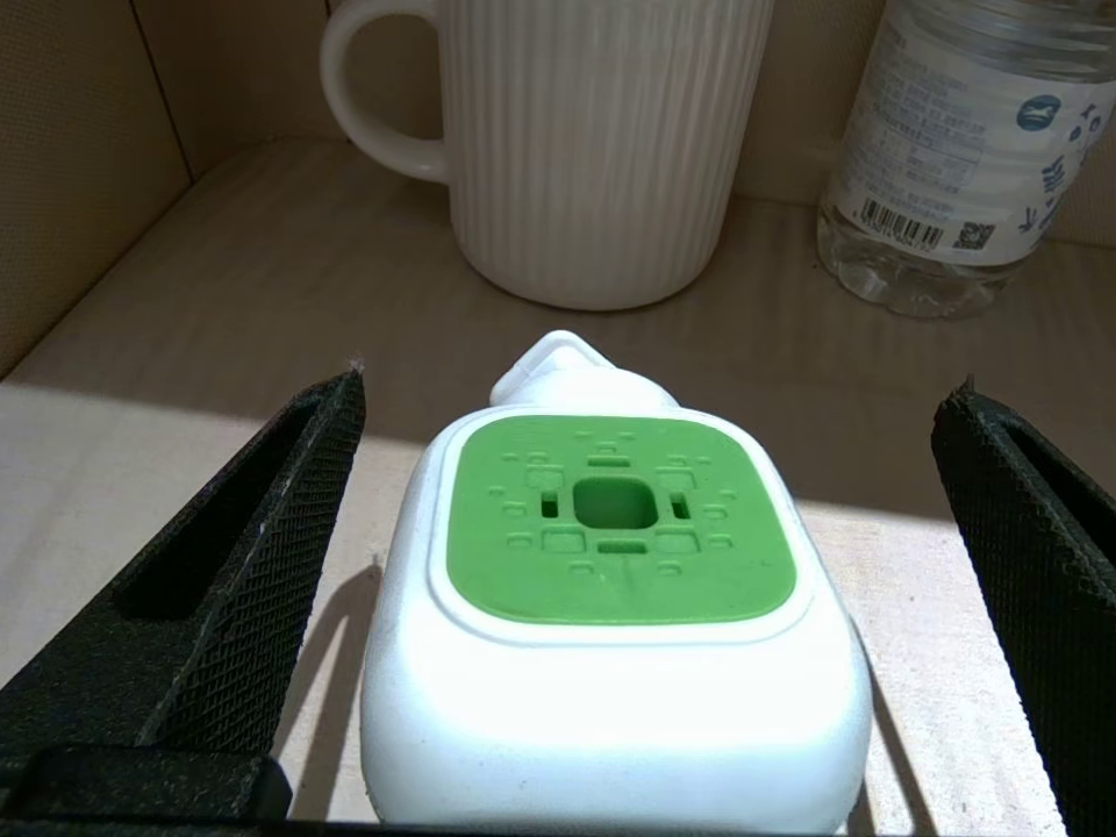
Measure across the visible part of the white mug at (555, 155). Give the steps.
True span: about 11.0 cm
Opposite edges: (370, 155), (737, 155)
Span in the image = 737 - 370 = 367 px
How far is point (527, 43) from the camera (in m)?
0.18
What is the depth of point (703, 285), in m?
0.25
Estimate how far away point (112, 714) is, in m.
0.06
